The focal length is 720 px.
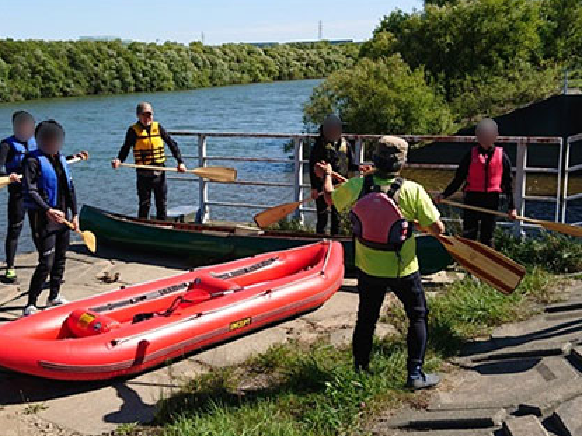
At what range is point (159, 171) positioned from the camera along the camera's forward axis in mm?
8564

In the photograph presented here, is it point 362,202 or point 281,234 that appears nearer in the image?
point 362,202

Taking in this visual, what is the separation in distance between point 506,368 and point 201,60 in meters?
53.8

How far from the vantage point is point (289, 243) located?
24.4 ft

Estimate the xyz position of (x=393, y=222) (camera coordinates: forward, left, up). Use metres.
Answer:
(4.20, -0.59, -0.02)

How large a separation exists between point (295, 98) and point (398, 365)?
41.3 metres

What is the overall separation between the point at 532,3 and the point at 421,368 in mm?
27943

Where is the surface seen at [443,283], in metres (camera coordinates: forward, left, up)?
(6.94, -1.45, -0.63)

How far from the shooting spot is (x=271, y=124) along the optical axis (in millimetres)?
30954

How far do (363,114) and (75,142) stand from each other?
34.5ft

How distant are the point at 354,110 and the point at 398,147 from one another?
19.2m

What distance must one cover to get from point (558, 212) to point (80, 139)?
71.9 feet

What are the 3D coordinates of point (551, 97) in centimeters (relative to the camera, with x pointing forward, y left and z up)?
(2283, -808, 374)

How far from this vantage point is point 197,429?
3875 millimetres

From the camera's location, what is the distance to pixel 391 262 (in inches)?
169

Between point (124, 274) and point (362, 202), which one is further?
point (124, 274)

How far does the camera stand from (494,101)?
1001 inches

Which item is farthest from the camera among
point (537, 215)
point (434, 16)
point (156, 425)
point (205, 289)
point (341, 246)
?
point (434, 16)

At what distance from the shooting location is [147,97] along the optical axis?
4554 cm

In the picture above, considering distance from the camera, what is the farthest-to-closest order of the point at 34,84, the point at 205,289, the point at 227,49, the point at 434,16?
the point at 227,49, the point at 34,84, the point at 434,16, the point at 205,289

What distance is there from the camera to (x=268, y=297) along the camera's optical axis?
5.69 m

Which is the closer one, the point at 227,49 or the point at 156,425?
the point at 156,425

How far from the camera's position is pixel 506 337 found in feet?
17.5
